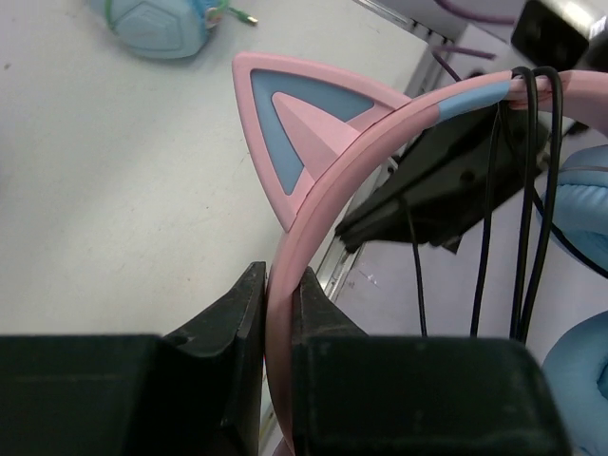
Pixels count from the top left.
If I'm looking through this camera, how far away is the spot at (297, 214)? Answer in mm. 112
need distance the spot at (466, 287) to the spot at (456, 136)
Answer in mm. 352
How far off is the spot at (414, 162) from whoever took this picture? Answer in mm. 219
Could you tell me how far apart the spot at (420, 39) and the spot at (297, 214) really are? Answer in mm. 629
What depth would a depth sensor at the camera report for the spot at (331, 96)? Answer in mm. 114
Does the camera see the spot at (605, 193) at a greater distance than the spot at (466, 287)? no
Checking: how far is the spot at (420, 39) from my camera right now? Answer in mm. 616
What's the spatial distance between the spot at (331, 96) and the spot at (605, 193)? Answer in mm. 103
